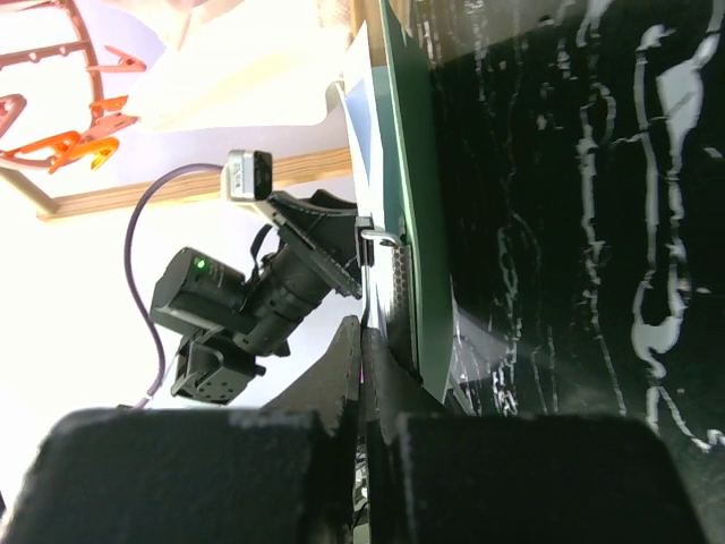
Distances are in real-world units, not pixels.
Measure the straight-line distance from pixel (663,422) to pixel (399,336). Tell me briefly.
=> Just about 0.10 metres.
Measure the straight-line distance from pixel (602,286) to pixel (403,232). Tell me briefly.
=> Just about 0.09 metres.
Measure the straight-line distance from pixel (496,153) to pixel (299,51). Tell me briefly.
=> Just about 0.29 metres.
